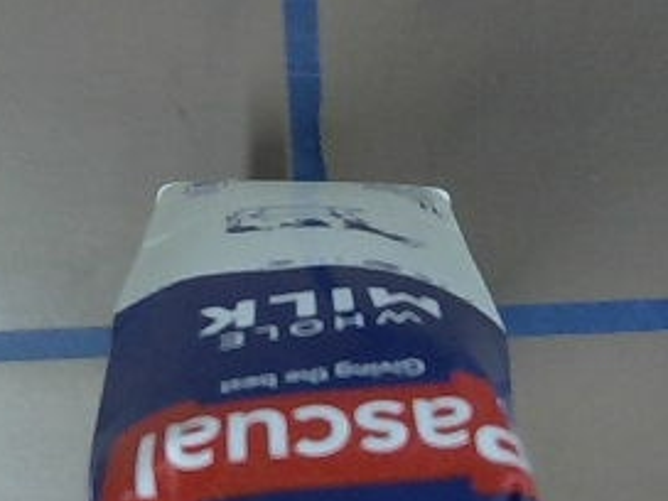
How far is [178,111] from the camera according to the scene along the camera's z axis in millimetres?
343

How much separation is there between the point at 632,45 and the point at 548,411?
0.113 m

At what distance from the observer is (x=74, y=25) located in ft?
1.108

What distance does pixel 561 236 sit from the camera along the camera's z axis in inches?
13.92

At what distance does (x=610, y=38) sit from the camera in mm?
344

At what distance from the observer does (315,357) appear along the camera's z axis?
15.9 cm

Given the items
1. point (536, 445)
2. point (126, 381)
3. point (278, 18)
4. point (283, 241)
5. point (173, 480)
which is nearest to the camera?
point (173, 480)

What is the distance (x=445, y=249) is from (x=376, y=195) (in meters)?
0.037

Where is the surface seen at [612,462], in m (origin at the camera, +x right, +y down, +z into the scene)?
(0.088, 0.068, 0.367)

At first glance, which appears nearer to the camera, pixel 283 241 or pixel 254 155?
pixel 283 241

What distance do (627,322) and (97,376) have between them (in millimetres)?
166

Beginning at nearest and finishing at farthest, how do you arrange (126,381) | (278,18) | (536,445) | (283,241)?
(126,381), (283,241), (278,18), (536,445)

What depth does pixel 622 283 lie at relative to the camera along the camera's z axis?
1.170ft

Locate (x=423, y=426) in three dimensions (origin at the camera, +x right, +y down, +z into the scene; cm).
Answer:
(1.1, 2.2, 14.3)

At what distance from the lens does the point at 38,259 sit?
0.349 meters

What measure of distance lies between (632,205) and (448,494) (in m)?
0.233

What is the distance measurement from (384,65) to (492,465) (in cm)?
21.9

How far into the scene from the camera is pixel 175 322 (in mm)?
179

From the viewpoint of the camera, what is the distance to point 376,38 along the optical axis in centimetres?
34.1

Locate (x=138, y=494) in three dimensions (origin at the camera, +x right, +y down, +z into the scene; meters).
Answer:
(-0.024, 0.030, 0.136)

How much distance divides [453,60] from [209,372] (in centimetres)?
20.6

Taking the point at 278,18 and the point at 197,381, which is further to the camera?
the point at 278,18

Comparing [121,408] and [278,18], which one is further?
[278,18]
